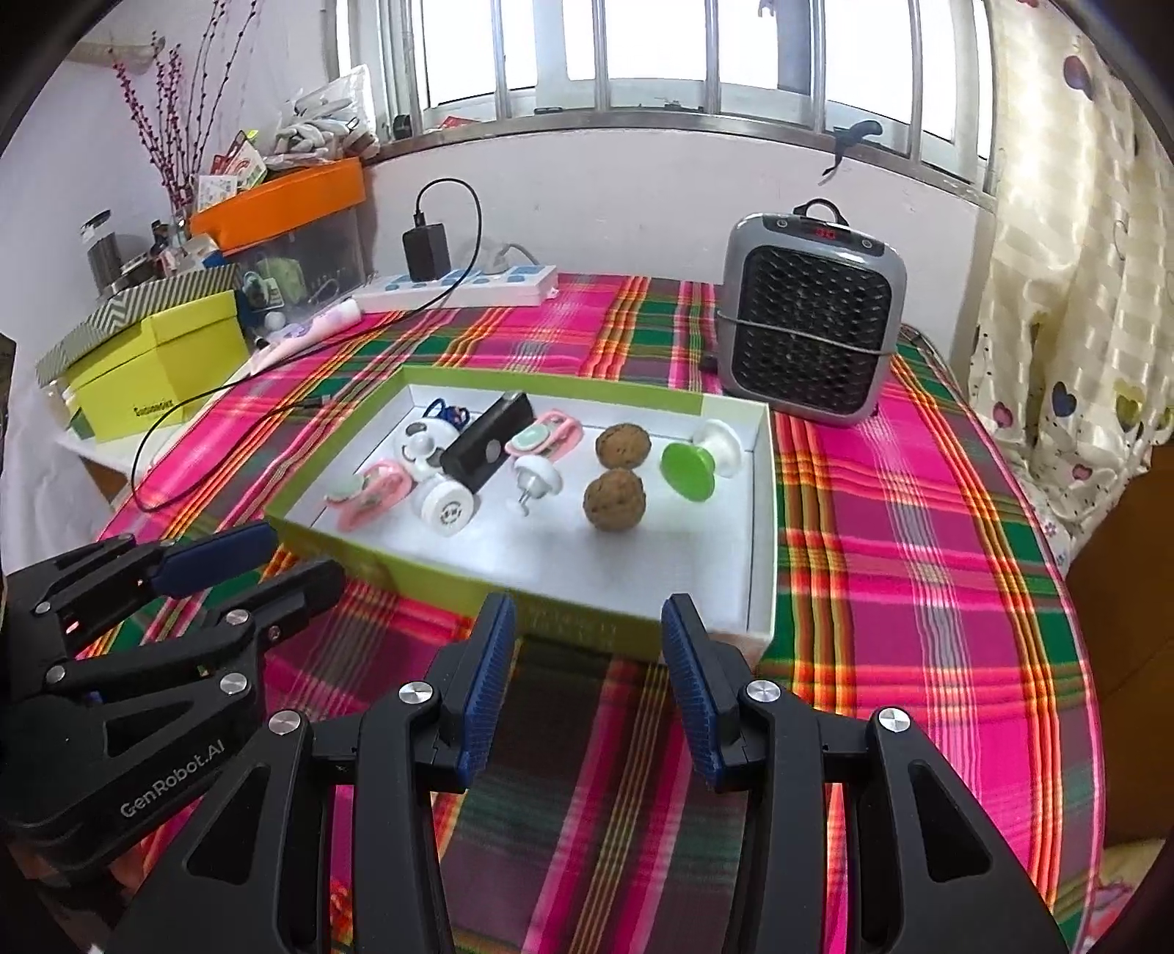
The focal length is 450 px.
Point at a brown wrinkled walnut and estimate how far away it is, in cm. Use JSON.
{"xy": [613, 501], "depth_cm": 20.2}
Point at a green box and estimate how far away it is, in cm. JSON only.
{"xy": [442, 584], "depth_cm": 17.0}
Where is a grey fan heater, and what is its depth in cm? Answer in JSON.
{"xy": [813, 293], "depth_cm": 21.9}
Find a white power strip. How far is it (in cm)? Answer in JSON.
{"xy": [527, 282], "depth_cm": 43.0}
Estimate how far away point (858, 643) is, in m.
0.164
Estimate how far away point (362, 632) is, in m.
0.181
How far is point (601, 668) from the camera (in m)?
0.166
